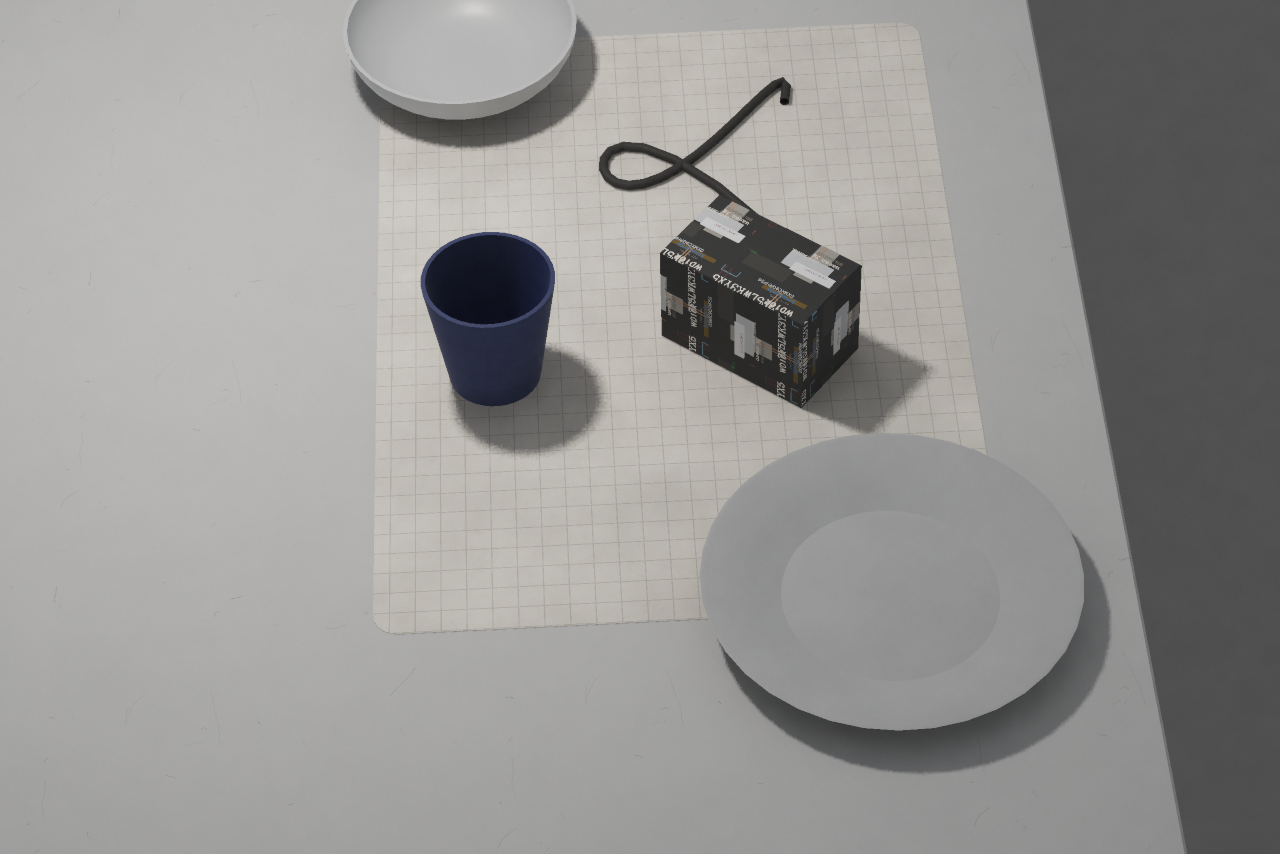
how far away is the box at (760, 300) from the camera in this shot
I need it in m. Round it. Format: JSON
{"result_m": 2.0}

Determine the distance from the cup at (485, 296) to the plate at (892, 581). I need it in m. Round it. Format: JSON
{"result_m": 0.3}

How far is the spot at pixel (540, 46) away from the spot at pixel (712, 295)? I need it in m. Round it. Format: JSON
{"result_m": 0.3}

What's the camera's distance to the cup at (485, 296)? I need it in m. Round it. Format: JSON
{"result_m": 2.1}

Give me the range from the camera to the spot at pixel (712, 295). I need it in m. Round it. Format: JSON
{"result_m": 2.1}

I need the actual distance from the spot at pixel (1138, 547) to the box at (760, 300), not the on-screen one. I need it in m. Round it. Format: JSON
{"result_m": 0.9}

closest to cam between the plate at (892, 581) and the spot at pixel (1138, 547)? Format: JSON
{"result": "plate at (892, 581)"}

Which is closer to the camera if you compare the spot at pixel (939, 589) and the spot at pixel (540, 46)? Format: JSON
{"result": "spot at pixel (939, 589)"}

